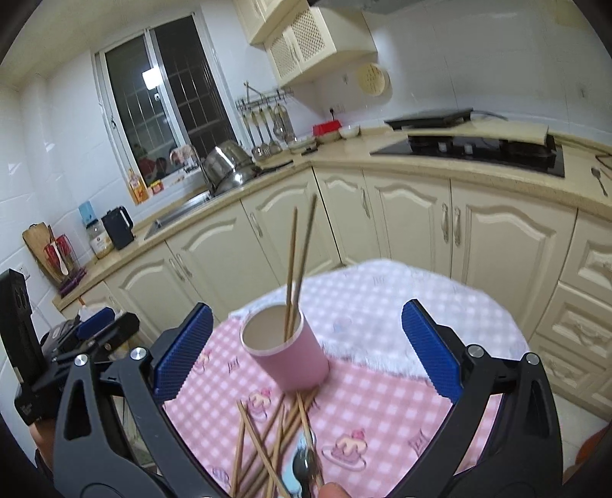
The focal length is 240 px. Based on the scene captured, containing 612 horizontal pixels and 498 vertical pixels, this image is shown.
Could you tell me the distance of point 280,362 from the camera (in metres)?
0.229

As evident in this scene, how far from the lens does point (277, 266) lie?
1331mm

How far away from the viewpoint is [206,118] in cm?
148.7

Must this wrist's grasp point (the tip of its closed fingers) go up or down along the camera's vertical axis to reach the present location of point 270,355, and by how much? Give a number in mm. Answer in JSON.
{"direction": "down", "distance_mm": 87}

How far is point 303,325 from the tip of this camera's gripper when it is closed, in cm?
13.1

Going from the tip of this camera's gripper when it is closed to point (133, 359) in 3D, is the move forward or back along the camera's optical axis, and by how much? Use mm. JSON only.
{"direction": "back", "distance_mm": 71}

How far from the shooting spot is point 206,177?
1.362 m

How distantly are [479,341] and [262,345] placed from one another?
11.51 inches

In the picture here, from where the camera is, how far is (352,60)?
3.919ft

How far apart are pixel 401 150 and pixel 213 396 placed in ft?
3.196

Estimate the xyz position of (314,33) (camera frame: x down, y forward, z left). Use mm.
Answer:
(-1129, 955, -36)

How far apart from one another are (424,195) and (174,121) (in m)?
1.656

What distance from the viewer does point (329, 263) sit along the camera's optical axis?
151.9cm

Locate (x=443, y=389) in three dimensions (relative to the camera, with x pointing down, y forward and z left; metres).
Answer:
(0.056, 0.062, -0.049)

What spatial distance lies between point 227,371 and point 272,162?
1398 mm

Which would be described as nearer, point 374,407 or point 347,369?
point 374,407

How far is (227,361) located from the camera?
35.1 cm

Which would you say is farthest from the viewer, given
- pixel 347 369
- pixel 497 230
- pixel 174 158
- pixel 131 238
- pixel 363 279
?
pixel 174 158

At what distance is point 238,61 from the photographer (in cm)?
136.2

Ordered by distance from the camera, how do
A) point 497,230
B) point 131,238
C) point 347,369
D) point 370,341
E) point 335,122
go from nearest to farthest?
point 347,369
point 370,341
point 497,230
point 131,238
point 335,122

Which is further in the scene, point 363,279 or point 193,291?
point 193,291

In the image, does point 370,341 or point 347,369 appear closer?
point 347,369

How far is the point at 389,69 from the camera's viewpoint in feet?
3.498

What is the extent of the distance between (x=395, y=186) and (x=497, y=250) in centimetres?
43.2

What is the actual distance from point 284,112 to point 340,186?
95.4 cm

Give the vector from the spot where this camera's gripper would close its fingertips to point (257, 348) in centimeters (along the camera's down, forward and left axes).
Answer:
(10.5, 14.1, 6.4)

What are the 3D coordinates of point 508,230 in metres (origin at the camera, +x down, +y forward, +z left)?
(-0.015, 0.474, -0.549)
